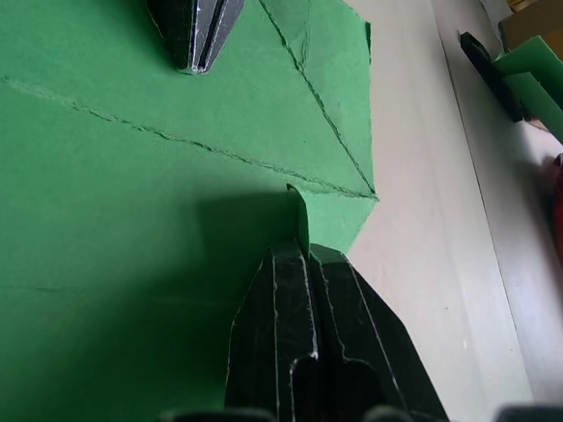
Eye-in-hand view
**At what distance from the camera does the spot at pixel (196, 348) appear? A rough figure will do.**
roughly 3 in

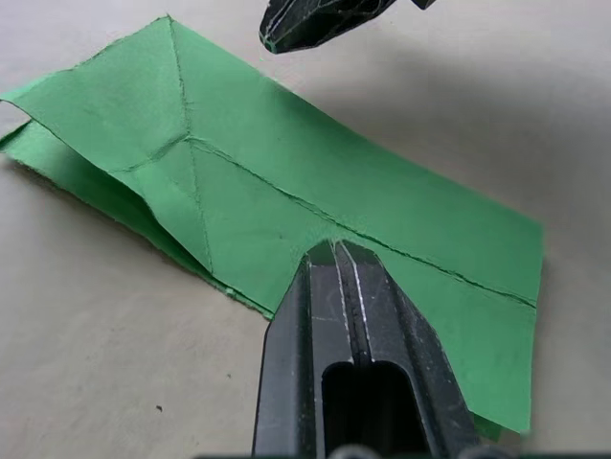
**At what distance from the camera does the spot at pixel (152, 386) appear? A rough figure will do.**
roughly 3 in

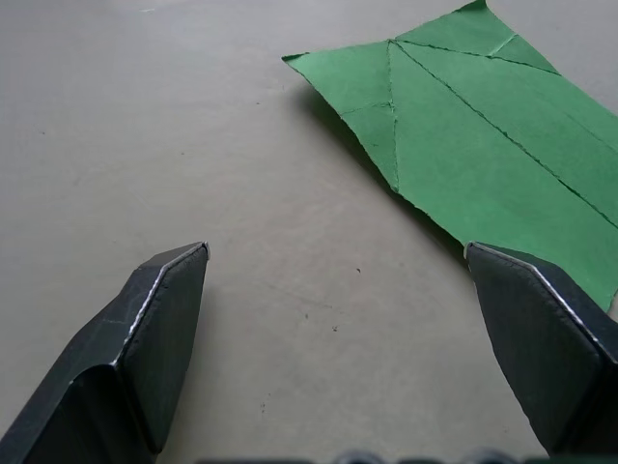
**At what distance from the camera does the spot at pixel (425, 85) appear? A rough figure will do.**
roughly 7 in

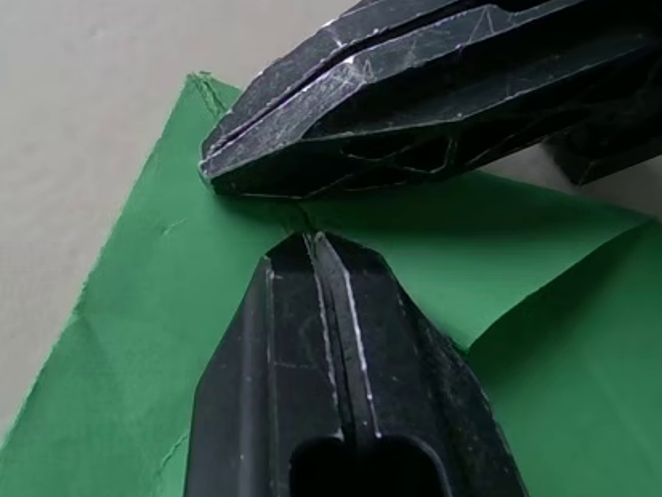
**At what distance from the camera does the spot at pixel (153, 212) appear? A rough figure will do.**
roughly 4 in

